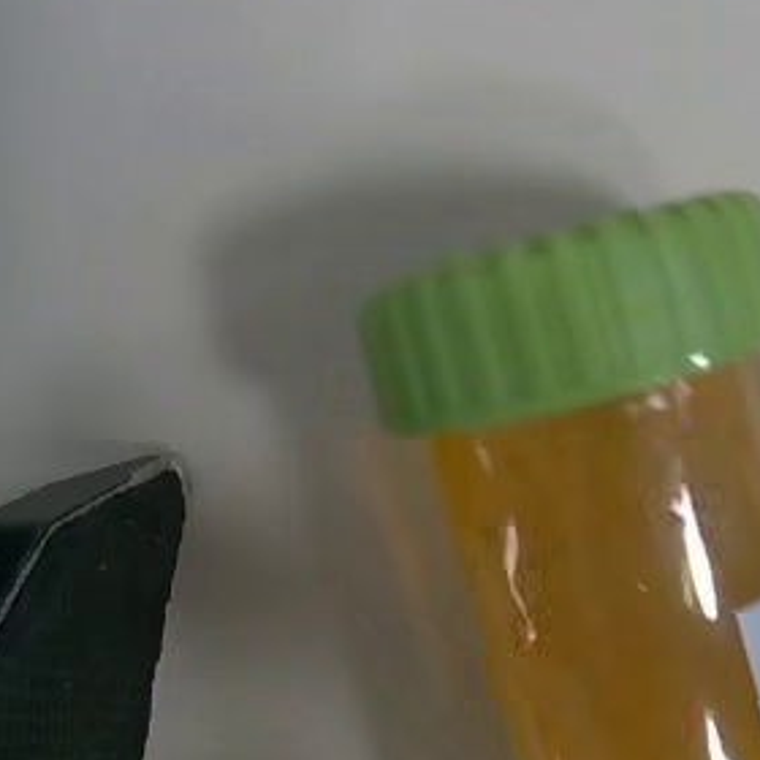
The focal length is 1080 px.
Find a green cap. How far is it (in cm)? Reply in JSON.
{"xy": [579, 313], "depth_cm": 7.9}
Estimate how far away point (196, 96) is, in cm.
9.9
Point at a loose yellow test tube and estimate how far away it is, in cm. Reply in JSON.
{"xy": [641, 696], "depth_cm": 8.3}
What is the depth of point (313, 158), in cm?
10.0
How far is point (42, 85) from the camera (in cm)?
9.8
